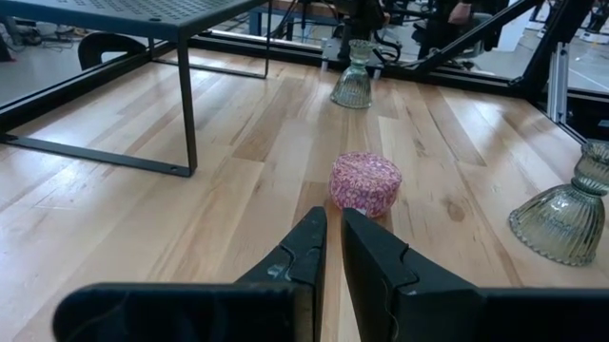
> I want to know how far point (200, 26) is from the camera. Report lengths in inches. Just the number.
10.0
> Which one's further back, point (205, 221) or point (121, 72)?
point (121, 72)
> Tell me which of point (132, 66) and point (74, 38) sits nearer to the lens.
point (132, 66)
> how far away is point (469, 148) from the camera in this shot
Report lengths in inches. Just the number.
16.3
